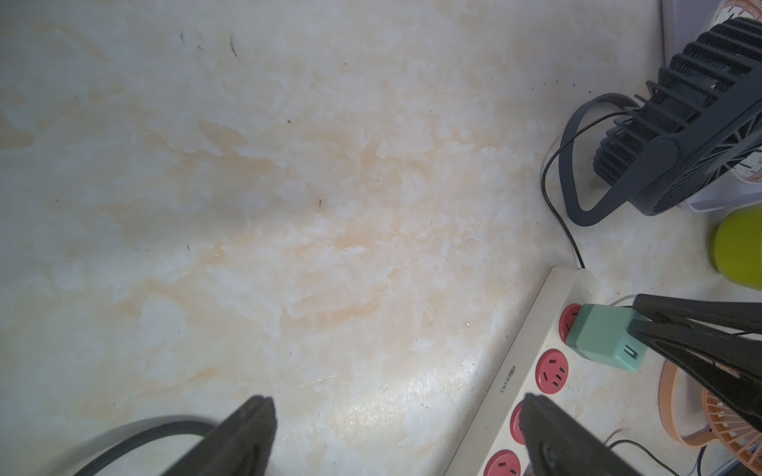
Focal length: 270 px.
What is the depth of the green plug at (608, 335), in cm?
20.1
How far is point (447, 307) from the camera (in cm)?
22.7
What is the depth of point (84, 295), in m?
0.15
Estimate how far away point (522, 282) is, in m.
0.25
